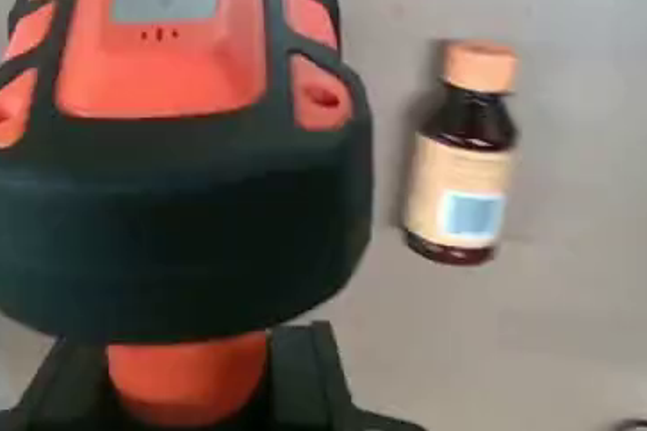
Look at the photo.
- The brown bottle at (460, 162), length end to end?
1. 10.0 centimeters
2. 5.2 centimeters
- 1
- What's the camera's distance to the brown bottle at (460, 162)?
1. 61.5 centimeters
2. 29.8 centimeters
- 2
- How wide do my fingers need to spread to hold the brown bottle at (460, 162)?
1. 1.8 centimeters
2. 4.4 centimeters
3. 6.8 centimeters
4. 2.8 centimeters
- 2
